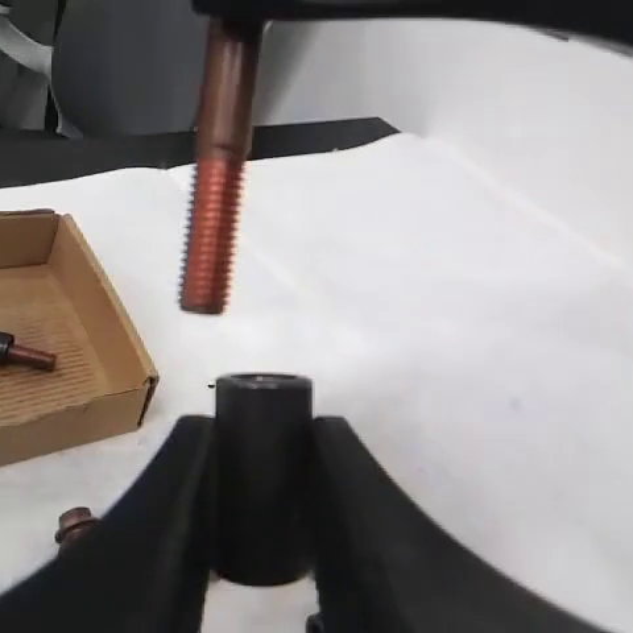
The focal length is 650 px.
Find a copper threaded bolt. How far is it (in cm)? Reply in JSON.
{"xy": [215, 173], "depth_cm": 10.7}
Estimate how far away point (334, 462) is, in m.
0.096
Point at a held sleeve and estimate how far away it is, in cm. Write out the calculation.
Position in the image: (264, 501)
Edges: (264, 373), (264, 586)
Size in pixels = 586 - 373 = 213 px
Real size ≈ 3.5 cm
Depth = focal length · real size / size in pixels = 650 · 3.5 / 213 = 10.7 cm
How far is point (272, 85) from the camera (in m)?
1.008
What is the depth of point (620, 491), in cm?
41.6
